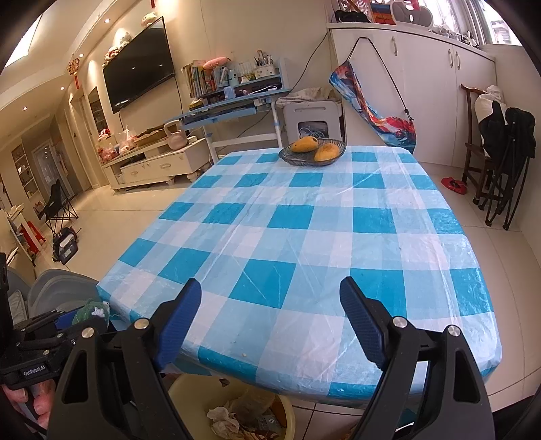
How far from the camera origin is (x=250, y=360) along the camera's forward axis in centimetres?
14.0

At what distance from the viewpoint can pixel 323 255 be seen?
0.720 ft

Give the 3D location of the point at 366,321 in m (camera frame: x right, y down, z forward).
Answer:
(0.042, 0.042, 0.078)

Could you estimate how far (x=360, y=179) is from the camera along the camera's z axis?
336 millimetres

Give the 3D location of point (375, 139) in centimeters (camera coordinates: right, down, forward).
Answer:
(66.3, -55.1, 111.5)

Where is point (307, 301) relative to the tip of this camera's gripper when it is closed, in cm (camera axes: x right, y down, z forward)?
(3.2, 3.0, 4.7)

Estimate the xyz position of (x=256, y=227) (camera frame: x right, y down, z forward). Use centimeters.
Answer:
(-1.8, 0.1, 28.1)

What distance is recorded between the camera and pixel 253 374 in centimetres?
13.2

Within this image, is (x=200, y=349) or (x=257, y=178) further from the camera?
(x=257, y=178)

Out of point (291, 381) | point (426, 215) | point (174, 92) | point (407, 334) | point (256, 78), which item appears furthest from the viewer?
point (174, 92)

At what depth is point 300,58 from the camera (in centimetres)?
111.6

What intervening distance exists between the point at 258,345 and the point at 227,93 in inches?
47.93

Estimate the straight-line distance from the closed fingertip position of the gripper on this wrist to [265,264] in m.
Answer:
0.096

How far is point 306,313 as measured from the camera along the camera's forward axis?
0.167 m

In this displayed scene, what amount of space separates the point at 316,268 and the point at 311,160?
0.292 metres

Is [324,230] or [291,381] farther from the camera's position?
[324,230]

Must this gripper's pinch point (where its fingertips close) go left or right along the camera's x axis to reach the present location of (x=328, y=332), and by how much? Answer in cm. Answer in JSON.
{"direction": "right", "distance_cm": 4.6}

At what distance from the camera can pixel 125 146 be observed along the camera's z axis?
5.881ft

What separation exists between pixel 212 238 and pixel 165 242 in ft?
0.271

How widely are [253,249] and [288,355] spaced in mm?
136

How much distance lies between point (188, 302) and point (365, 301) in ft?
0.285

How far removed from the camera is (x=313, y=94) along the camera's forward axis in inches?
46.66

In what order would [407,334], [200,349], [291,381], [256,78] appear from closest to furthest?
[407,334]
[291,381]
[200,349]
[256,78]

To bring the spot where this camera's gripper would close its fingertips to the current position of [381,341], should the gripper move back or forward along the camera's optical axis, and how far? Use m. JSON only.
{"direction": "back", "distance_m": 0.066}

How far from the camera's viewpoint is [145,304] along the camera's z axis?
198 millimetres

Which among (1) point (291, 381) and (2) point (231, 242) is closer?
(1) point (291, 381)

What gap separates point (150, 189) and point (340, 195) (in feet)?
6.843
